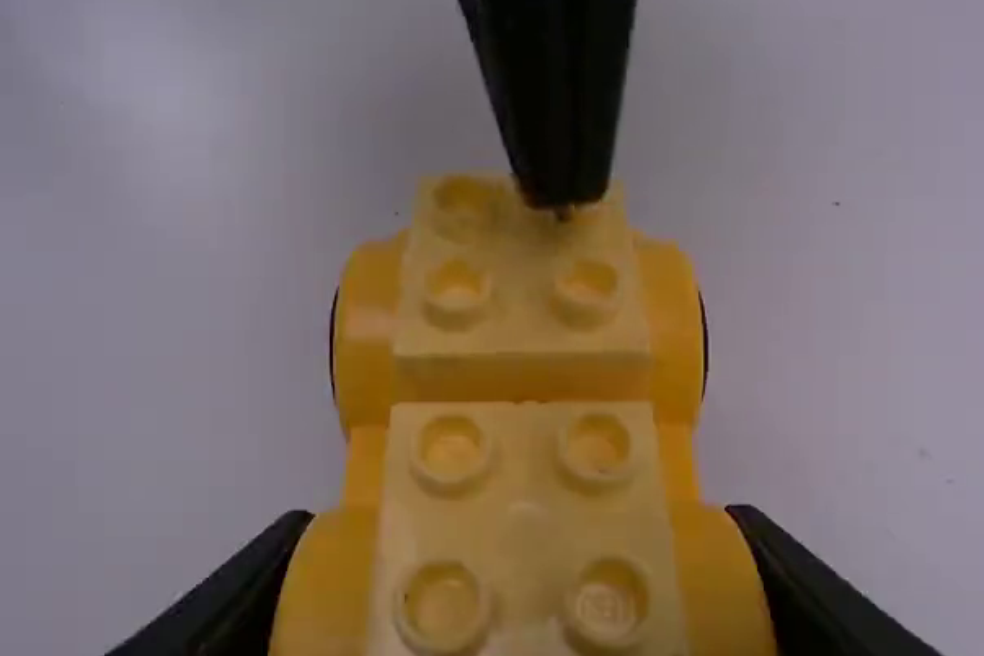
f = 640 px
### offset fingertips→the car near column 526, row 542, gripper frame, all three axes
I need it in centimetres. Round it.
Left 0 cm / up 2 cm / back 2 cm

